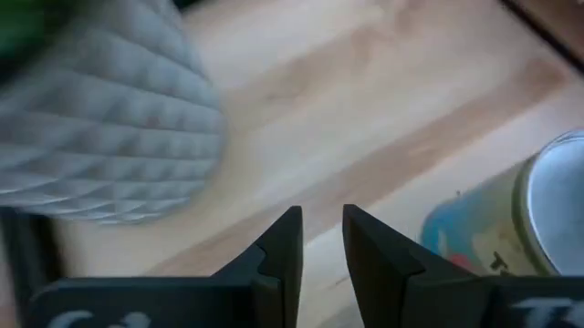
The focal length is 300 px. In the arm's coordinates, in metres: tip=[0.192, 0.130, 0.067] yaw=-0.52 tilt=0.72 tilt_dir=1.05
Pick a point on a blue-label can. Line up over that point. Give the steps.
Blue-label can: at (511, 229)
Where the gripper would land: (311, 245)
Error right in the picture ≈ 0.067 m
Error up in the picture ≈ -0.005 m (measured parallel to the ground, though from here the point appears above the landing spot)
Picture right, in the arm's axes = (cos(yaw), sin(yaw)) = (cos(-0.52), sin(-0.52)) = (0.868, -0.497)
Picture up, in the arm's axes = (-sin(yaw), cos(yaw)) = (0.497, 0.868)
Move = error right × picture right + error up × picture up = 0.067 × (0.868, -0.497) + (-0.005) × (0.497, 0.868) = (0.056, -0.038) m
Goal = tip + move = (0.192, 0.130) + (0.056, -0.038) = (0.248, 0.092) m
Length of the move = √(0.056² + (-0.038)²) = 0.068 m
Lined up before moving (within 0.02 m)? 0.068 ≥ 0.02, so no
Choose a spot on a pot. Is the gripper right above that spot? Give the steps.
Pot: at (101, 128)
Where the gripper would land: (311, 245)
Error right in the picture ≈ -0.082 m
Error up in the picture ≈ 0.031 m
Picture right, in the arm's axes = (cos(yaw), sin(yaw)) = (cos(-0.52), sin(-0.52)) = (0.868, -0.497)
Picture up, in the arm's axes = (-sin(yaw), cos(yaw)) = (0.497, 0.868)
Move = error right × picture right + error up × picture up = -0.082 × (0.868, -0.497) + 0.031 × (0.497, 0.868) = (-0.056, 0.068) m
Goal = tip + move = (0.192, 0.130) + (-0.056, 0.068) = (0.136, 0.198) m
Length of the move = √((-0.056)² + 0.068²) = 0.088 m
Lined up (within 0.02 m)? 0.088 ≥ 0.02, so no
